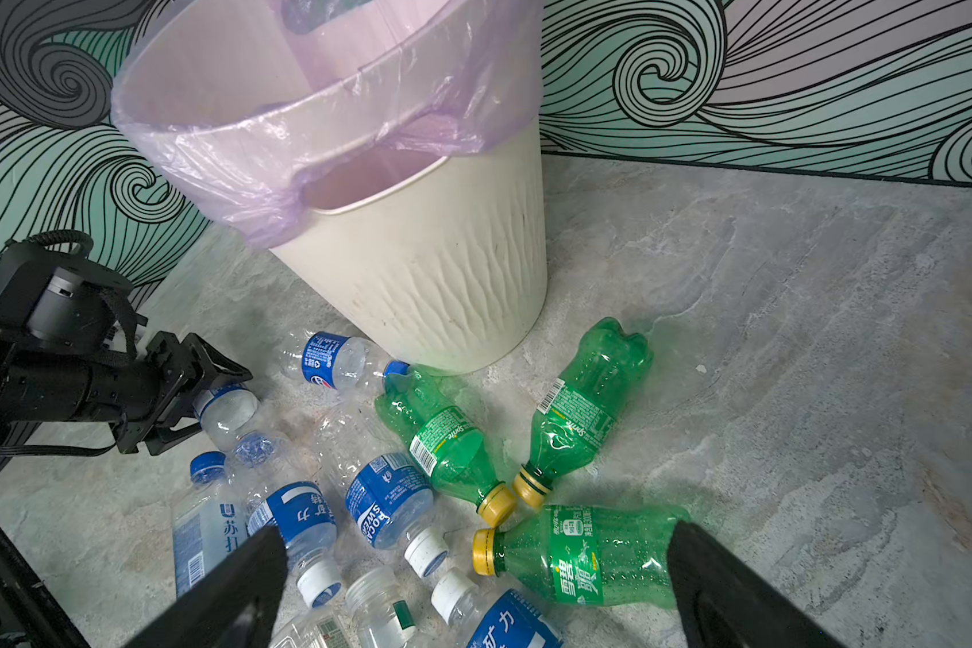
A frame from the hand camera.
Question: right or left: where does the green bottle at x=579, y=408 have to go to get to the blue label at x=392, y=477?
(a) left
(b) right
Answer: a

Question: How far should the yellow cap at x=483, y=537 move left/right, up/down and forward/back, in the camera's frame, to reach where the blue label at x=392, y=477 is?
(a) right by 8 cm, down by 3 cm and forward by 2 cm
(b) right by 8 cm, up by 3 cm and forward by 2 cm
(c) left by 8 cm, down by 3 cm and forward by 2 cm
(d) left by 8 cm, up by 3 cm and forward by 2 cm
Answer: d

